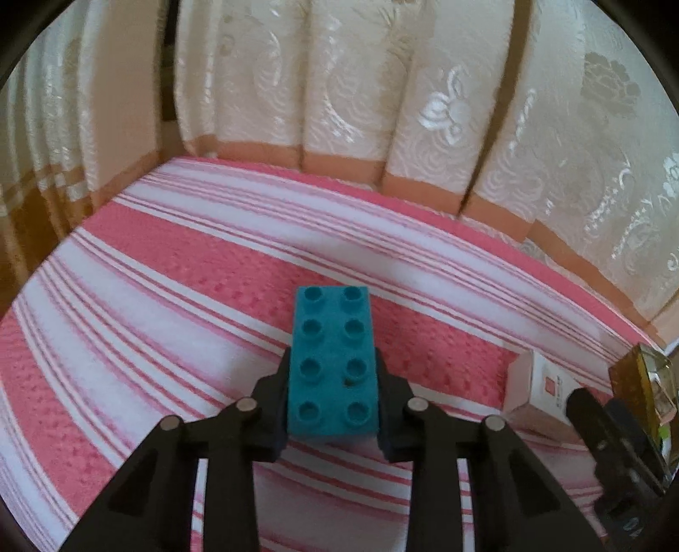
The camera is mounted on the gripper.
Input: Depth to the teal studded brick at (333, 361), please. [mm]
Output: 92 millimeters
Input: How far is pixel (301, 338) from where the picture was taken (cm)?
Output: 9.7 centimeters
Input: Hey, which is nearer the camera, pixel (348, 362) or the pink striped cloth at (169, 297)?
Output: pixel (348, 362)
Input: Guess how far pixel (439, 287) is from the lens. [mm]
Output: 191 millimeters
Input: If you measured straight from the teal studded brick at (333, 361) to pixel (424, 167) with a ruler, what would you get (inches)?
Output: 9.1 inches
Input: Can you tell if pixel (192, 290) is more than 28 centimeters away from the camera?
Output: no
